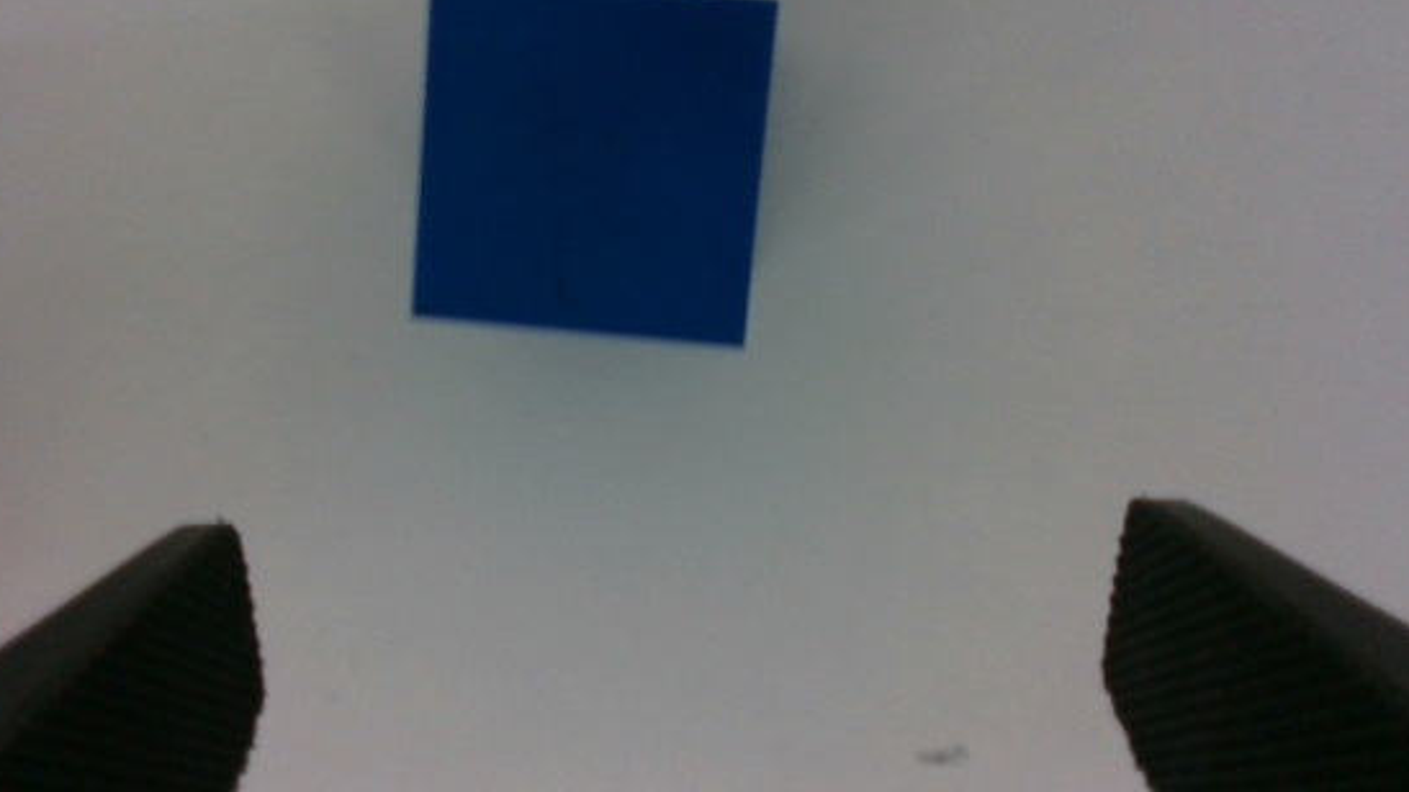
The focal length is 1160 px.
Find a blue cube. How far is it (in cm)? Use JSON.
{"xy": [597, 83], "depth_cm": 17.4}
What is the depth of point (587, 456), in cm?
22.1
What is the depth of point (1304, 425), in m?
0.22
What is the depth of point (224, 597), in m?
0.12
